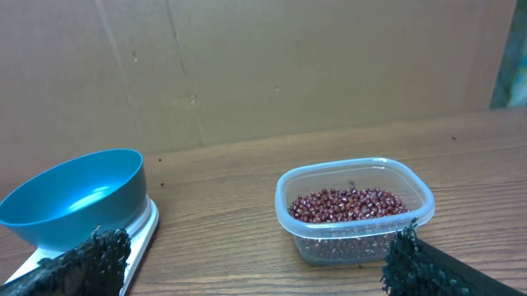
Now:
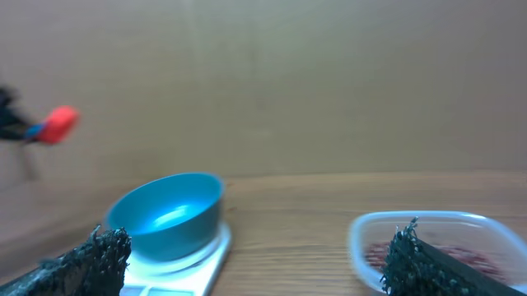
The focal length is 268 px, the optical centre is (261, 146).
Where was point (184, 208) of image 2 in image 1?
[104, 189]
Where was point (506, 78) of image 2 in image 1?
[408, 38]
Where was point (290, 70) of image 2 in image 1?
[212, 32]
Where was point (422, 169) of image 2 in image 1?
[345, 127]
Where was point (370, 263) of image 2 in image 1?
[296, 215]
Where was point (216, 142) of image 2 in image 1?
[140, 116]
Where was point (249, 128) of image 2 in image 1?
[175, 98]
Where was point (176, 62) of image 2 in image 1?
[78, 24]
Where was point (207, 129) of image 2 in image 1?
[128, 102]
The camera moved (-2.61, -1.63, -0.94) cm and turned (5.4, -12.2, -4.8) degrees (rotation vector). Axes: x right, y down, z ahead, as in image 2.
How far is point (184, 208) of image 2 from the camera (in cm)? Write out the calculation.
Match in image 1: (104, 189)
Lens distortion: small
Without the rotation = (104, 189) rotated by (-5.4, 12.2, 4.8) degrees = (167, 200)
Shift in x = 167 - 184 = -17 px
Pixels from centre = 167 - 261 = -94 px
Depth = (focal length · move right - pixels from centre · move ahead) / shift = (268 · (-2.61) - (-94) · (-0.94)) / (-17) = (-699.48 - 88.36) / (-17) = -787.84 / (-17) = 46.3 cm
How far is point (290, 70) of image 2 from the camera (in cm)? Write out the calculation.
Match in image 1: (212, 32)
Lens distortion: small
Without the rotation = (212, 32) rotated by (-5.4, 12.2, 4.8) degrees = (278, 61)
Shift in x = 278 - 290 = -12 px
Pixels from centre = 278 - 261 = 17 px
Depth = (focal length · move right - pixels from centre · move ahead) / shift = (268 · (-2.61) - 17 · (-0.94)) / (-12) = (-699.48 - (-15.98)) / (-12) = -683.5 / (-12) = 57.0 cm
